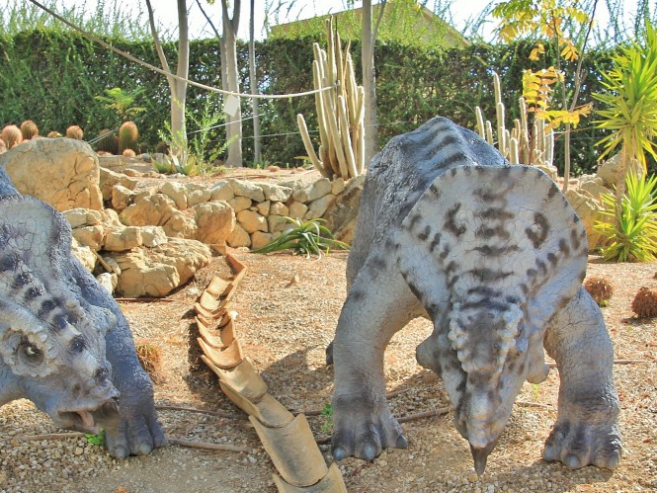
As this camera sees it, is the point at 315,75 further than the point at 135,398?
Yes

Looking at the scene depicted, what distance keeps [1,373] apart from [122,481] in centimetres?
73

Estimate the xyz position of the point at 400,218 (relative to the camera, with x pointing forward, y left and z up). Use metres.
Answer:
(3.14, -0.29, 0.11)

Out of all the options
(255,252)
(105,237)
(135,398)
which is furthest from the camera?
(255,252)

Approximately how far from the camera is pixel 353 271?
388 centimetres

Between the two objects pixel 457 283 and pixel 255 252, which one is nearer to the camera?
pixel 457 283

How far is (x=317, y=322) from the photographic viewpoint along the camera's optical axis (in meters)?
5.41

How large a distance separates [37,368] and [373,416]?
1390mm

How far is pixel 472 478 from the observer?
9.86 ft

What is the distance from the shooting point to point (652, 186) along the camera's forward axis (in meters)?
9.14

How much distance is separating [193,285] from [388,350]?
2.32m

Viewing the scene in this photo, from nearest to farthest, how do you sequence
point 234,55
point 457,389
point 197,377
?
point 457,389 < point 197,377 < point 234,55

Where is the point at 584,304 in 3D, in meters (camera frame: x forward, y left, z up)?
(2.98, -0.96, -0.22)

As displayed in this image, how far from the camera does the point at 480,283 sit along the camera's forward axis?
8.05ft

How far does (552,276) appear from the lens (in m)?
2.58

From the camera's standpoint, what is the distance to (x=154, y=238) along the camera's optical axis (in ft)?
21.8

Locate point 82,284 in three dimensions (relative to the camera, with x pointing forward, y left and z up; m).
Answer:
(2.93, 0.94, -0.14)

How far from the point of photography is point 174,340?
4.86 metres

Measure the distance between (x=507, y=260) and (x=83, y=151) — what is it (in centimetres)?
560

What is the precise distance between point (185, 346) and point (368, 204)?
1595 mm

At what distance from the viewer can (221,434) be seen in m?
3.41

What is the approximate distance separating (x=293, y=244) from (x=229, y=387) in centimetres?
435

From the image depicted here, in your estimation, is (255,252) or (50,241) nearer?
(50,241)
